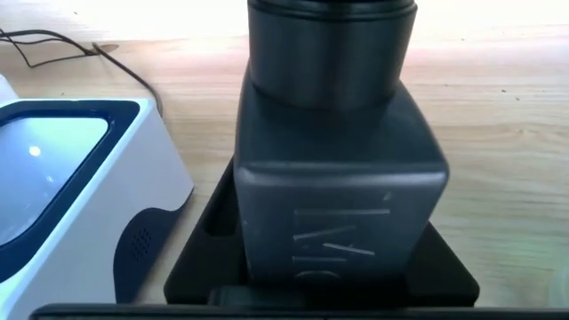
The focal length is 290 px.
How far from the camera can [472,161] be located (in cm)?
18.2

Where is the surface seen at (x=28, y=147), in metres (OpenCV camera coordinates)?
(-0.125, -0.006, 0.141)

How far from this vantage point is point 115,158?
114mm

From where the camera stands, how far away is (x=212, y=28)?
1.325 feet

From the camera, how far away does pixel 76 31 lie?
1.476 ft

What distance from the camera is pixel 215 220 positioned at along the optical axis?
3.22 inches

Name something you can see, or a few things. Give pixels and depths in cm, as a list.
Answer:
- scanner (63,196): 10.1 cm
- dark bottle (337,204): 5.3 cm

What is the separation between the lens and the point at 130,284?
0.124 metres

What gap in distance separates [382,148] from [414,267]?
0.124 feet

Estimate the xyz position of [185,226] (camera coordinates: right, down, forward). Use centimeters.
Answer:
(-5.6, 3.8, 16.3)

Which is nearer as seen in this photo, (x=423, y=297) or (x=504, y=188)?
(x=423, y=297)

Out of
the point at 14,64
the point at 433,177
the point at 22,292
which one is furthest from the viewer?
the point at 14,64

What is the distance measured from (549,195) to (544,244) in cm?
3.9

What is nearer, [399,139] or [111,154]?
[399,139]

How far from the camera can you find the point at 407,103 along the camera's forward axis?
6.3 cm

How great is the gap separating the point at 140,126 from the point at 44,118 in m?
0.055

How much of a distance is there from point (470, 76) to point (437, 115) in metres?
0.075

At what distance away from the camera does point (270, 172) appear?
49 millimetres
